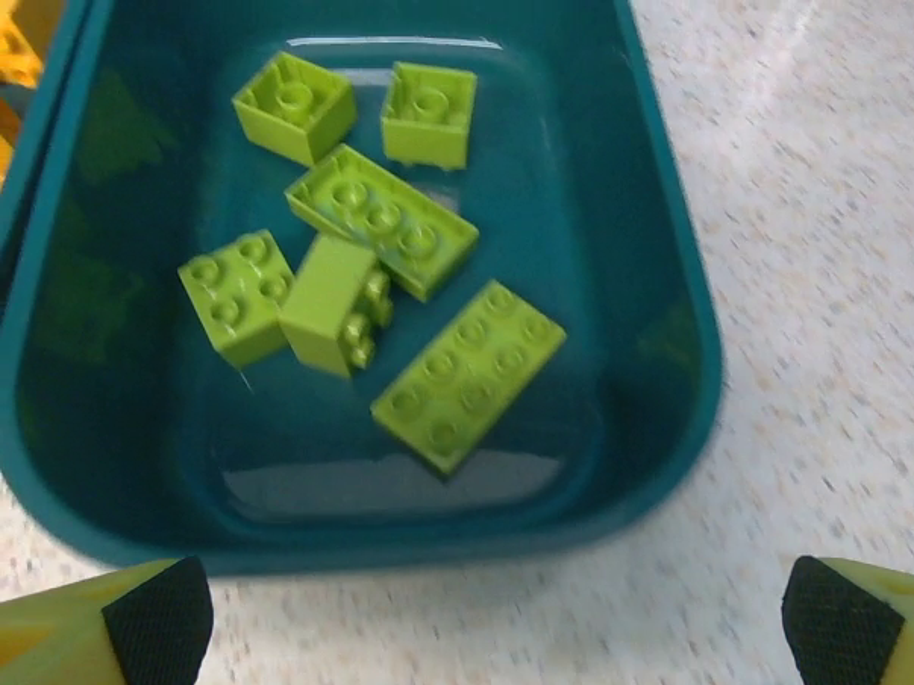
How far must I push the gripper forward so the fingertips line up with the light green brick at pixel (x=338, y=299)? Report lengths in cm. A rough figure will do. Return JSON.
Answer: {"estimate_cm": 11}
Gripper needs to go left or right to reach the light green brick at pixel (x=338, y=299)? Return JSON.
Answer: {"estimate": "left"}
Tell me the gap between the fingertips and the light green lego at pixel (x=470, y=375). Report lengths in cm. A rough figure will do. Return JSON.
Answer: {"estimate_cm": 10}
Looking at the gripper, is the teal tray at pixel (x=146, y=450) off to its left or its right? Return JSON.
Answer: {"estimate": "left"}
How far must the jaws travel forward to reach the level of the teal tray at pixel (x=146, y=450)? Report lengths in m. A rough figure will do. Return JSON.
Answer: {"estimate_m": 0.07}
